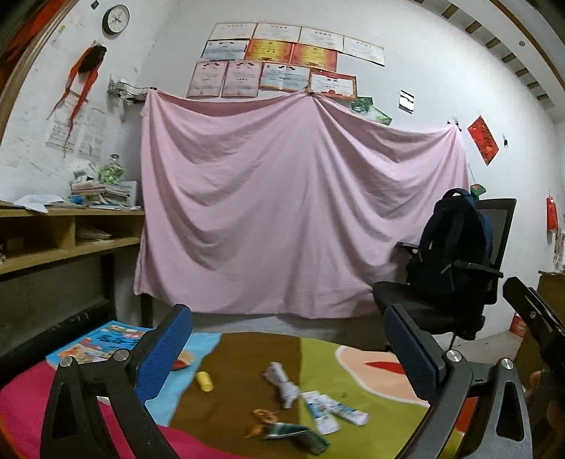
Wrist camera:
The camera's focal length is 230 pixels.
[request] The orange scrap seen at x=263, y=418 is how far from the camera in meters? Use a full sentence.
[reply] The depth at the orange scrap seen at x=263, y=418 is 0.188 m.
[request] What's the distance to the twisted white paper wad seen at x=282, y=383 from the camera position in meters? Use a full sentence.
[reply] The camera sees the twisted white paper wad seen at x=282, y=383 at a depth of 0.248 m.
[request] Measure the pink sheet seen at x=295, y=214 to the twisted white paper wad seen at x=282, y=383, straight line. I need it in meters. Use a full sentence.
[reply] Measured in 3D, the distance from the pink sheet seen at x=295, y=214 to the twisted white paper wad seen at x=282, y=383 is 0.870 m.
